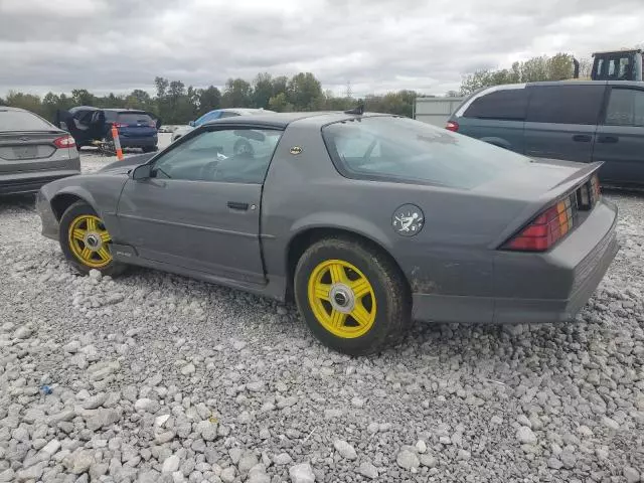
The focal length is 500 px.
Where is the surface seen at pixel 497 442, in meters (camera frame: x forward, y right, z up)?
(2.13, 0.75, -0.86)

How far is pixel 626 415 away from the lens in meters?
2.26

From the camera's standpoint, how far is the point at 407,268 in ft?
8.14

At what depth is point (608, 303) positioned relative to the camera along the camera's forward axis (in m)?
3.30

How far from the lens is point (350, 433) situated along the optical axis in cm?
222

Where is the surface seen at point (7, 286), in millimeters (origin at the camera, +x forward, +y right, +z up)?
(4031, -2541, -362)

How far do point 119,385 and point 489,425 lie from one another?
1.87 metres

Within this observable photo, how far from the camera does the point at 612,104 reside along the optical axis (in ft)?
21.3

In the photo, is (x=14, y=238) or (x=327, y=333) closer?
(x=327, y=333)

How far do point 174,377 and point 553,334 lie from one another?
2.19 meters

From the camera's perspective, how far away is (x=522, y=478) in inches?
76.1

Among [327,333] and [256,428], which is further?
[327,333]

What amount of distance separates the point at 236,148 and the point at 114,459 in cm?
197

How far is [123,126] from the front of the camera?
1470 centimetres

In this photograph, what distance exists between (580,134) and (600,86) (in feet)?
2.34

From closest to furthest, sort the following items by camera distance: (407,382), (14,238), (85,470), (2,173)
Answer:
(85,470), (407,382), (14,238), (2,173)

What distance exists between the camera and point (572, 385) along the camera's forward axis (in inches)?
97.6

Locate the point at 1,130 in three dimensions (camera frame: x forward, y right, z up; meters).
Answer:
(6.55, -4.21, 1.46)

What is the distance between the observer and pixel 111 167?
4426 mm

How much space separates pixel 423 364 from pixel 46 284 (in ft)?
10.1

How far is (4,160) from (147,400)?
5446 mm

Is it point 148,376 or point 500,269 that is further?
point 148,376

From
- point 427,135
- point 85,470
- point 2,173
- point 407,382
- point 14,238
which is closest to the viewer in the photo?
point 85,470
